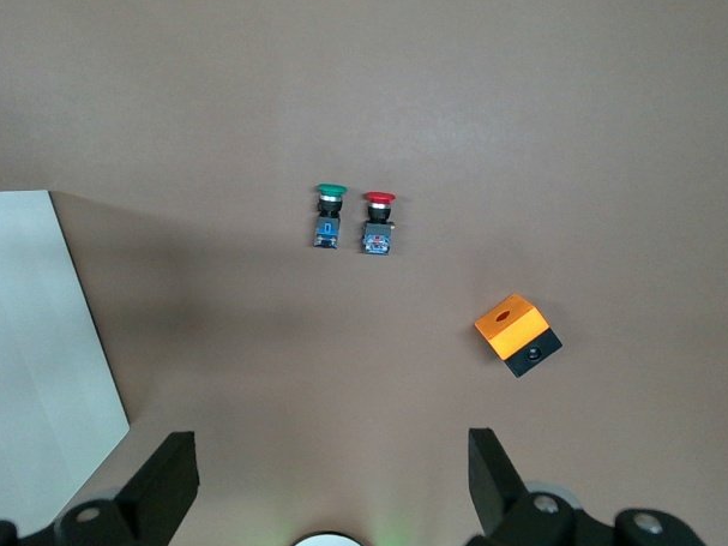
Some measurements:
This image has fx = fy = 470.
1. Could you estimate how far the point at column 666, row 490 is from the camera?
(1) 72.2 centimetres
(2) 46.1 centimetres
1
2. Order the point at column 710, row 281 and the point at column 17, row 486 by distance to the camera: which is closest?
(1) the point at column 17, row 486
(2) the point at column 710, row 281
1
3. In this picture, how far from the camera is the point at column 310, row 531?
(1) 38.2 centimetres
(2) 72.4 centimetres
2
